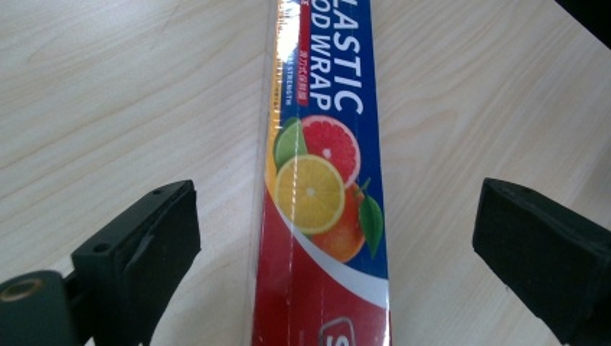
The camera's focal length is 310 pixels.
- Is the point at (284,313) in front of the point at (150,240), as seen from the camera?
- no
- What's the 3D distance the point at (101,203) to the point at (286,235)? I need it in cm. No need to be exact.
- 10 cm
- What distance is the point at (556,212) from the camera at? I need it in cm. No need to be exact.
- 7 cm
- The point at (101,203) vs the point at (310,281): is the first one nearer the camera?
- no
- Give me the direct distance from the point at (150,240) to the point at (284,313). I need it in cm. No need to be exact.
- 6 cm
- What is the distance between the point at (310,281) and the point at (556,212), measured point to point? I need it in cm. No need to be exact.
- 8 cm
